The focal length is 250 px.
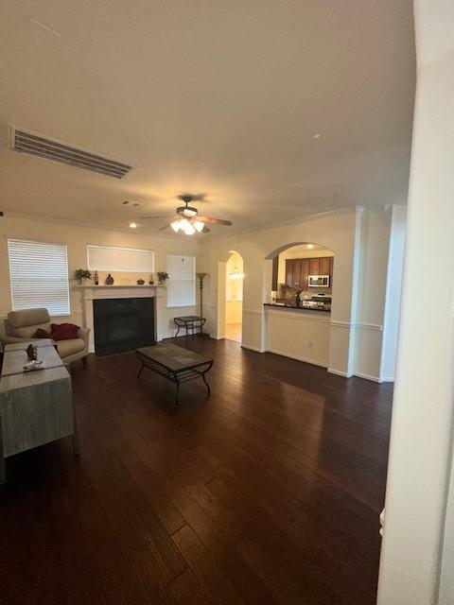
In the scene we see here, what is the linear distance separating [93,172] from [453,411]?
3.24 meters

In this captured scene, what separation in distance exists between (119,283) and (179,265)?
5.26 ft

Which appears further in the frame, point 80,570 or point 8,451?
point 8,451

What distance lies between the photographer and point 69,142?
2.08 metres

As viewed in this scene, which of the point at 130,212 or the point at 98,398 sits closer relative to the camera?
the point at 98,398

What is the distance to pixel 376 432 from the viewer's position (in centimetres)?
258

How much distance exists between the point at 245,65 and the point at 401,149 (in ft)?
5.15

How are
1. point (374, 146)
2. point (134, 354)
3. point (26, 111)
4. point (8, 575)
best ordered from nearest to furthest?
point (8, 575) < point (26, 111) < point (374, 146) < point (134, 354)

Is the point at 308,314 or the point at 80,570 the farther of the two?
the point at 308,314

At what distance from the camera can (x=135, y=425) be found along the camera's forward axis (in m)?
2.63

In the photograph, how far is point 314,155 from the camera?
2244 millimetres

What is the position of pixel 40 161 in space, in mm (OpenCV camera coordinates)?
(-1785, -1351, 2383)

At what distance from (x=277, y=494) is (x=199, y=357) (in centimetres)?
194

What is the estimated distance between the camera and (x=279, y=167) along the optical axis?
2.49m

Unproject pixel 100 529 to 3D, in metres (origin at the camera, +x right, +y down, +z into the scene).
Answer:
(-0.78, 1.40, 1.53)

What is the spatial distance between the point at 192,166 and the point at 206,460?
2.72 m

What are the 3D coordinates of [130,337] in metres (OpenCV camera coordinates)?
(-2.24, 0.82, 5.76)

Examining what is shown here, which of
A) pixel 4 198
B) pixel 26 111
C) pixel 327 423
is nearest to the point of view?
pixel 26 111

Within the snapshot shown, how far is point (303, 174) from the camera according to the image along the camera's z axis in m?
2.65

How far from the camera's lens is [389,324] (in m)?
3.82

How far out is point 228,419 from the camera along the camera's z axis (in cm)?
277

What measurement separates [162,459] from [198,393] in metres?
1.26

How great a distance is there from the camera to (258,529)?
5.09ft
